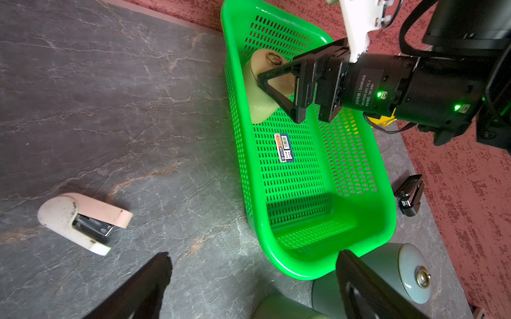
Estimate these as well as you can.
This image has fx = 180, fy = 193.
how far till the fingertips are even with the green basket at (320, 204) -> Still 0.211 meters.
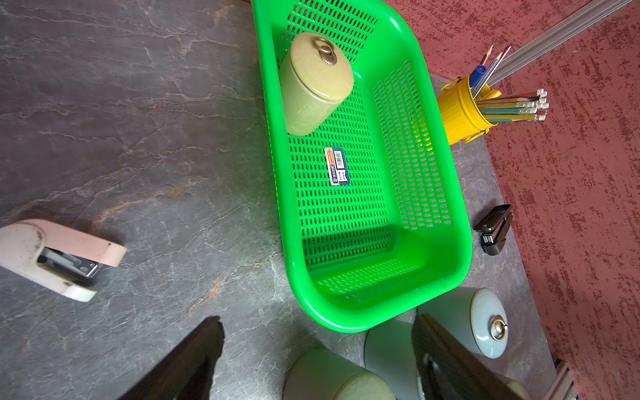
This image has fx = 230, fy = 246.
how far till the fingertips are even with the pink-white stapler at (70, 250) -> Still 0.069 meters.
